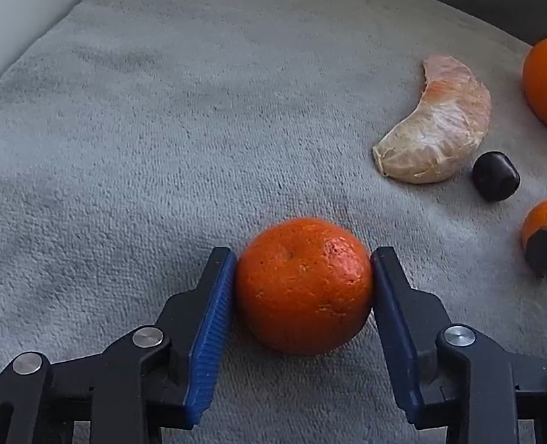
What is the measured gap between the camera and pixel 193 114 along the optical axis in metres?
0.163

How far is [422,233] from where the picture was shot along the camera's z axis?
0.515 feet

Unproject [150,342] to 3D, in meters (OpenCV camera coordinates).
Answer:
(-0.025, 0.026, 0.081)

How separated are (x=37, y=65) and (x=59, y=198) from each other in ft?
0.250

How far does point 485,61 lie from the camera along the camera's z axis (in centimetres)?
24.7

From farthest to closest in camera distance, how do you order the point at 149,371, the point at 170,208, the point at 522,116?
the point at 522,116 > the point at 170,208 > the point at 149,371

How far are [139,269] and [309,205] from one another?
0.213ft

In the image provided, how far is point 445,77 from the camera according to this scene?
0.199 m

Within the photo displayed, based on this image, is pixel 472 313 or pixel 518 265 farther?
pixel 518 265

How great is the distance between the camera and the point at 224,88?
0.572ft

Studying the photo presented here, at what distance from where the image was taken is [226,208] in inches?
5.61

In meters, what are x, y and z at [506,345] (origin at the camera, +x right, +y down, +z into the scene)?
(0.086, 0.050, 0.134)

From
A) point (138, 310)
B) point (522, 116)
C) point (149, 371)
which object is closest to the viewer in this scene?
point (149, 371)

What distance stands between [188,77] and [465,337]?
151mm

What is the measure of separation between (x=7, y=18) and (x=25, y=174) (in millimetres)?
78

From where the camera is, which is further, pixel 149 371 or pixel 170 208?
pixel 170 208

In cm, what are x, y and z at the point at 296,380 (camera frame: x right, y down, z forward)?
(0.6, 4.7, 11.6)

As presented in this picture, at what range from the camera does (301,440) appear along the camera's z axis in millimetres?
106

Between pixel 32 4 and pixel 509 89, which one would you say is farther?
pixel 509 89

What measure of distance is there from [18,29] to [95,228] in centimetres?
11.1

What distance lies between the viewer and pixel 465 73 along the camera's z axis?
0.669 ft

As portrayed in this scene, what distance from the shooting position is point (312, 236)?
112 millimetres

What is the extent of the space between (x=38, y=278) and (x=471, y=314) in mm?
147
